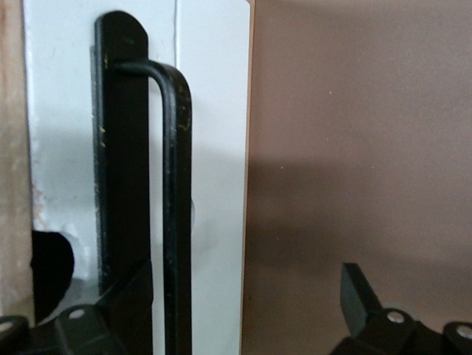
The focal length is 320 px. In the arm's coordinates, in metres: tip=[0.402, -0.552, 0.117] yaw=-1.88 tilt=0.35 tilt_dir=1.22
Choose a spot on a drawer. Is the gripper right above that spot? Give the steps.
Drawer: at (211, 123)
Going straight down, the gripper lands at: (306, 218)
Error right in the image: about -0.052 m
Error up in the image: about 0.084 m
Image right, in the arm's axes = (cos(yaw), sin(yaw)) = (cos(-1.88), sin(-1.88)) = (-0.304, -0.953)
Image up, in the arm's axes = (-sin(yaw), cos(yaw)) = (0.953, -0.304)
Move = error right * image right + error up * image up = -0.052 * (-0.304, -0.953) + 0.084 * (0.953, -0.304) = (0.096, 0.024) m
Goal = tip + move = (0.402, -0.552) + (0.096, 0.024) = (0.498, -0.528) m
Distance to move = sqrt(0.096^2 + 0.024^2) = 0.099 m
Lined up (within 0.02 m)? 0.099 >= 0.02, so no
